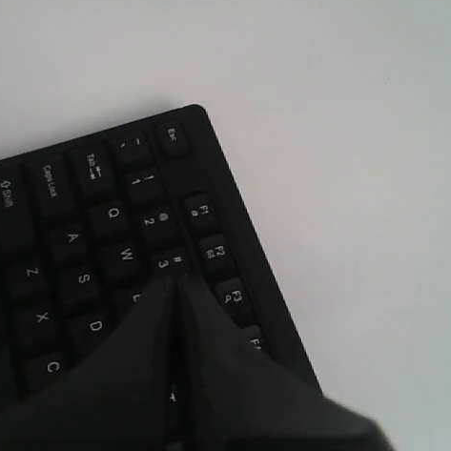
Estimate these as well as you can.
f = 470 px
How far is the keyboard near [54, 241] from my fingertips, in centimetres? Tell me briefly.

Approximately 9.2 centimeters.

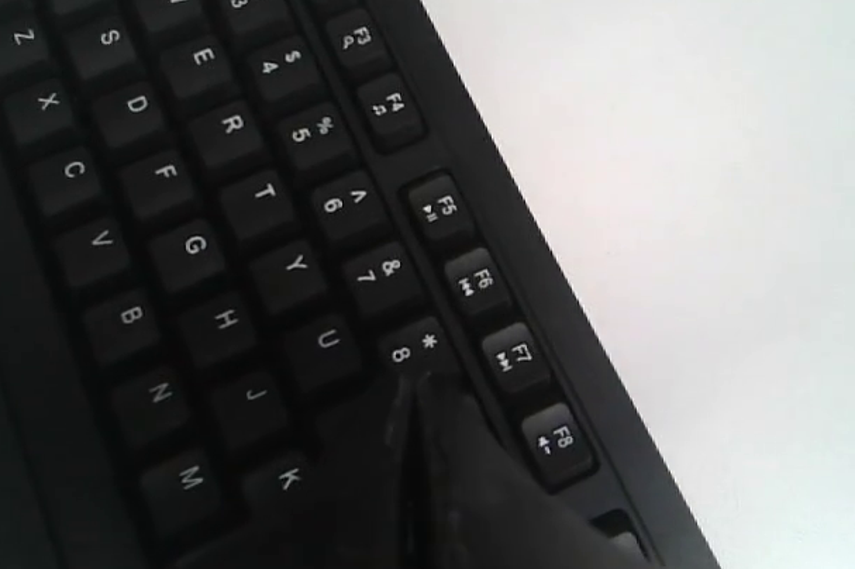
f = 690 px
How far is the keyboard near [165, 169] from my fingertips, in centimetres? Tell me briefly.

Approximately 9.2 centimeters.

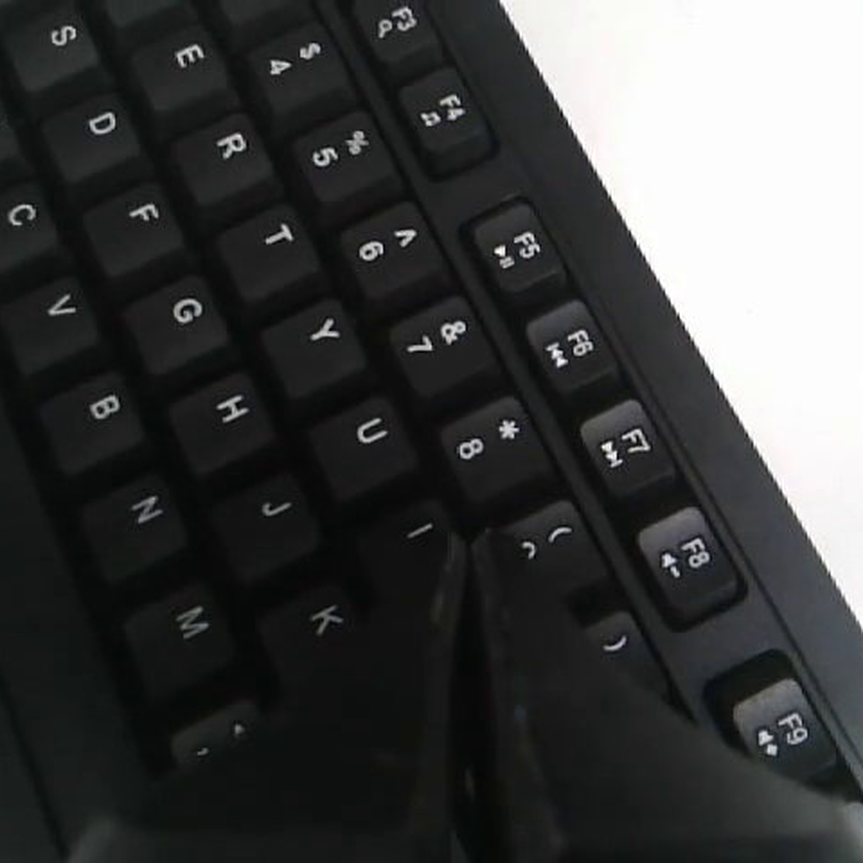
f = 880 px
How far is the keyboard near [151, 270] from my fingertips, in centimetres? Tell me briefly.

Approximately 8.4 centimeters.

